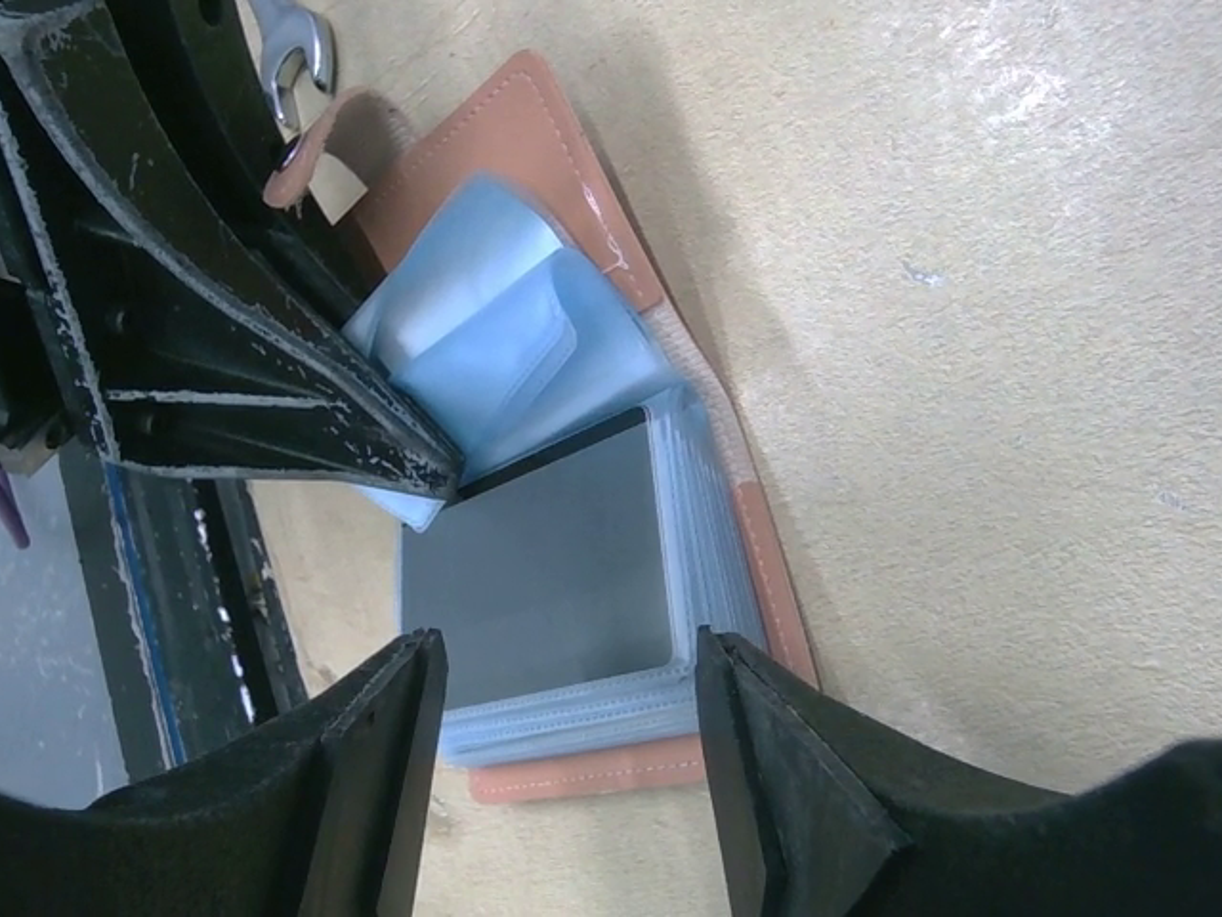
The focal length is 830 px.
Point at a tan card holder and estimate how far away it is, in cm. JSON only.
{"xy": [512, 134], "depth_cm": 17.4}
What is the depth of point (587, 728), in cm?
17.4
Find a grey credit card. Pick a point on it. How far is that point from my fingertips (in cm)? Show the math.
Where the fingertips would meet: at (569, 617), depth ≈ 14.8 cm
Grey credit card: at (533, 568), depth ≈ 18.2 cm
Forward = object depth - fingertip depth = 18.2 - 14.8 = 3.4 cm
Right of the fingertips ≈ -0.8 cm
Down from the fingertips ≈ -0.5 cm
Straight-line distance = sqrt(forward^2 + right^2 + down^2) = sqrt(3.4^2 + (-0.8)^2 + (-0.5)^2) = 3.5 cm
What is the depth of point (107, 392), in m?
0.18
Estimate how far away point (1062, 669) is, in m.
0.14
